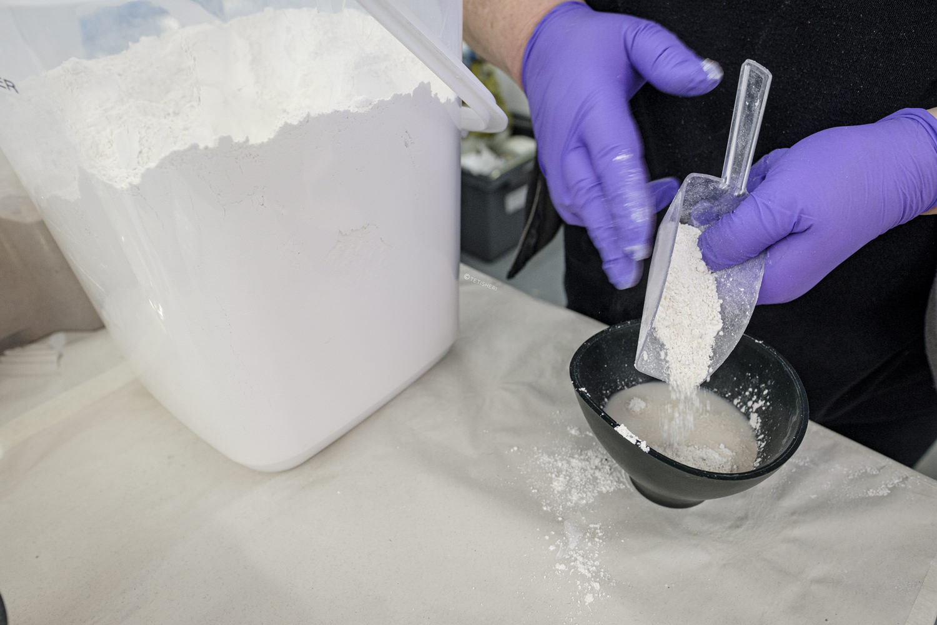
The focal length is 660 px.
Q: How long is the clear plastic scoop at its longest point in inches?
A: 8.8 inches.
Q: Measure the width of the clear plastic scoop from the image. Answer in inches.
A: 2.8 inches.
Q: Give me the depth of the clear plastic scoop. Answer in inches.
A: 18.0 inches.
